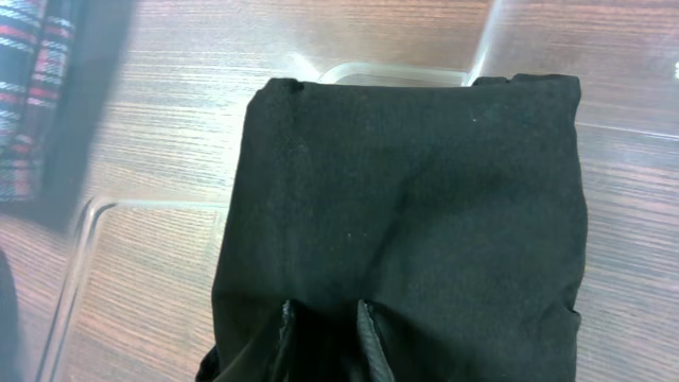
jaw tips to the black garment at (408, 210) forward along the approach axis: 0.027 m
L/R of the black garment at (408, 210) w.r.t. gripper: right
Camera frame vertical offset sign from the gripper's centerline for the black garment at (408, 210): up
